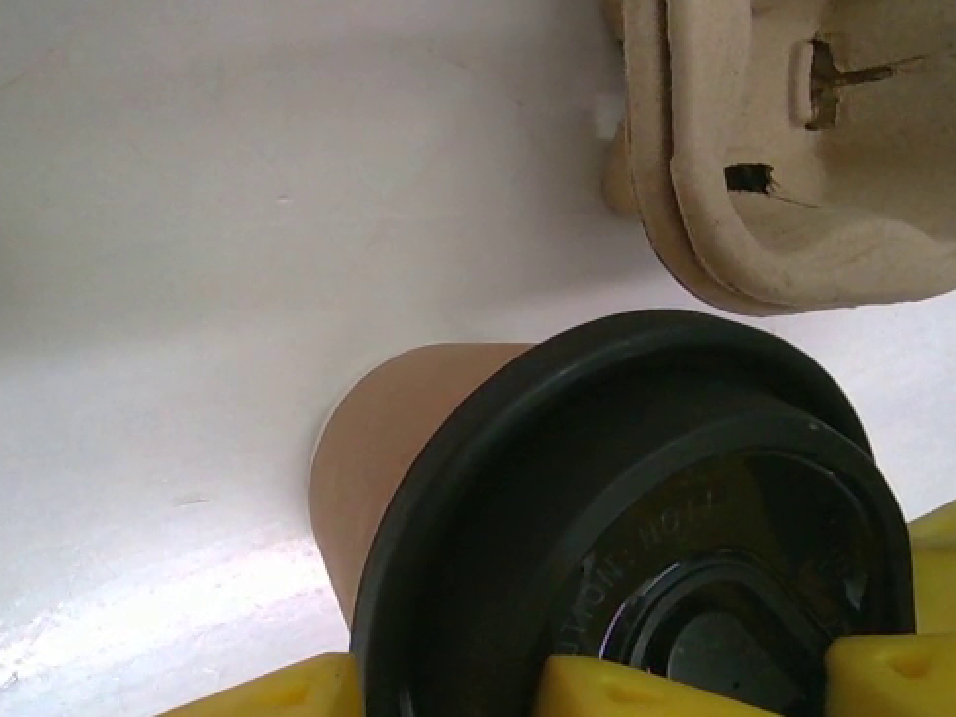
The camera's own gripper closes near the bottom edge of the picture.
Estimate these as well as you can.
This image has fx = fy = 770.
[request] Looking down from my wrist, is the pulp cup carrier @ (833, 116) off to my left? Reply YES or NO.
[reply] NO
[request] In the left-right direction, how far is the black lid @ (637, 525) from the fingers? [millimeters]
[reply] 21 mm right
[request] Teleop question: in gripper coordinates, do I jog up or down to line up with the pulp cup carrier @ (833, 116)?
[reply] up
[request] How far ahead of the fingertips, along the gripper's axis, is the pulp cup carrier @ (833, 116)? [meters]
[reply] 0.139 m
